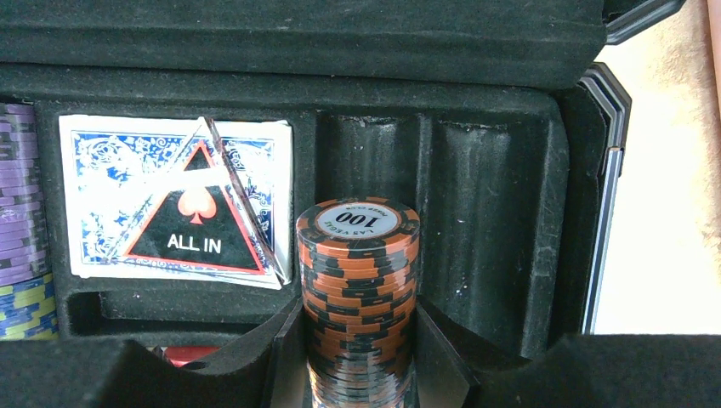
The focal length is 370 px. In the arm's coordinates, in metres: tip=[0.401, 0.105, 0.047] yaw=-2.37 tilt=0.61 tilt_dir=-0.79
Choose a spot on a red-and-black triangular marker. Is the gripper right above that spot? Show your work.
Red-and-black triangular marker: at (194, 233)
Where the gripper would land: (361, 299)
Offset right in the image ≈ -0.065 m
Offset up in the image ≈ 0.028 m
Image right, in the arm's axes = (cos(yaw), sin(yaw)) = (cos(-2.37), sin(-2.37)) = (-0.717, -0.697)
Image up, in the arm's axes = (-sin(yaw), cos(yaw)) = (0.697, -0.717)
Move = offset right × image right + offset up × image up = -0.065 × (-0.717, -0.697) + 0.028 × (0.697, -0.717) = (0.066, 0.025) m
New position = tip + move = (0.401, 0.105) + (0.066, 0.025) = (0.467, 0.130) m
Distance to move = √(0.066² + 0.025²) = 0.071 m
Lined up (within 0.02 m)? 0.071 ≥ 0.02, so no
